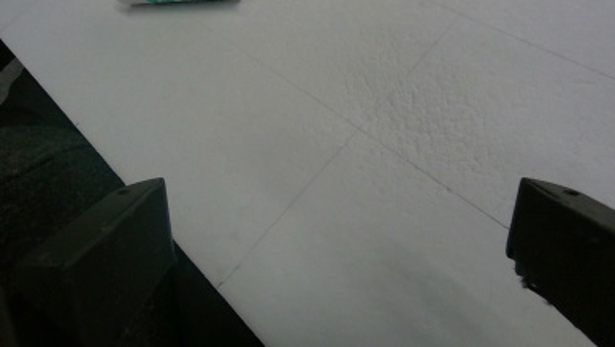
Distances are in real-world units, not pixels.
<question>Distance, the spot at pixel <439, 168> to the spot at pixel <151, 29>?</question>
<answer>roughly 22.1 cm</answer>
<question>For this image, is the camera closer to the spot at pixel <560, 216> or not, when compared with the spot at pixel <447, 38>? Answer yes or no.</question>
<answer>yes</answer>
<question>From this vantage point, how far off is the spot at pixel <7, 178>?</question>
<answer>Roughly 18.5 cm from the viewpoint.</answer>
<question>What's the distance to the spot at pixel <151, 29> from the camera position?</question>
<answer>Close to 24.8 cm.</answer>
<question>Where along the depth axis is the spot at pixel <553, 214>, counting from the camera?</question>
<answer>Close to 7.7 cm.</answer>
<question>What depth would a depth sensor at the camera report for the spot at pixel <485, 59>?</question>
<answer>Close to 18.3 cm.</answer>
